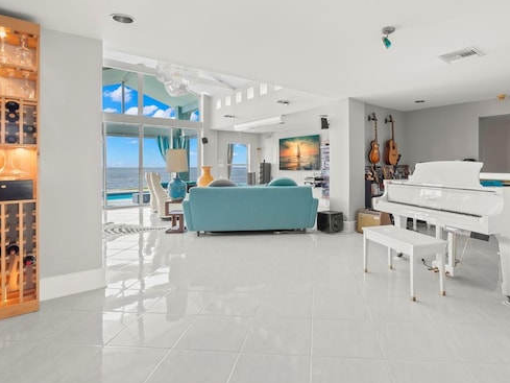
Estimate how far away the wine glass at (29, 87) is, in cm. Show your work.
Edge pixels: (25, 71), (31, 99)
Actual span ≈ 22.8 cm
Span in pixels = sqrt((31 - 25)^2 + (99 - 71)^2) = 29 px
Focal length ≈ 290 px
Distance from the camera = focal length * actual span / span in pixels = 290 * 22.8 / 29 = 228.0 cm
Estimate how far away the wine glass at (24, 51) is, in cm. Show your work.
Edge pixels: (23, 34), (25, 67)
Actual span ≈ 25.6 cm
Span in pixels = sqrt((25 - 23)^2 + (67 - 34)^2) = 33 px
Distance from the camera = focal length * actual span / span in pixels = 290 * 25.6 / 33 = 225.0 cm
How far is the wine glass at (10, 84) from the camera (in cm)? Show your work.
Edge pixels: (8, 68), (10, 96)
Actual span ≈ 21.4 cm
Span in pixels = sqrt((10 - 8)^2 + (96 - 68)^2) = 28 px
Distance from the camera = focal length * actual span / span in pixels = 290 * 21.4 / 28 = 221.6 cm
